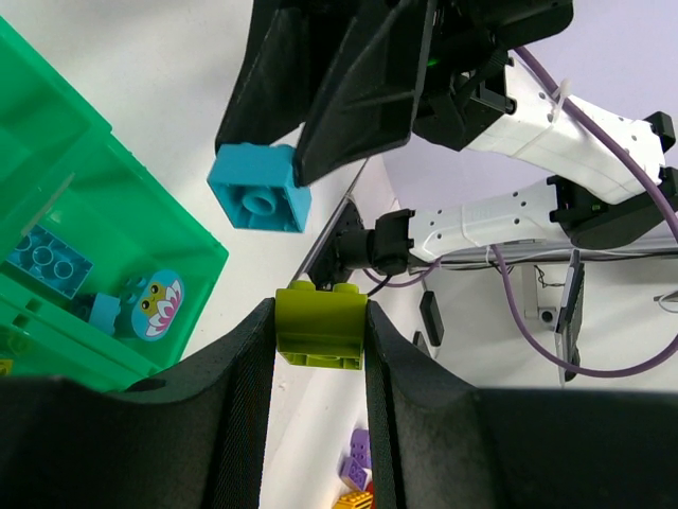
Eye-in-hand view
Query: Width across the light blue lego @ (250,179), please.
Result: 1.5 inches
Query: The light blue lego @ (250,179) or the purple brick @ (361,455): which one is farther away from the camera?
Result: The purple brick
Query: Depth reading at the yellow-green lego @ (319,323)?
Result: 5.6 inches
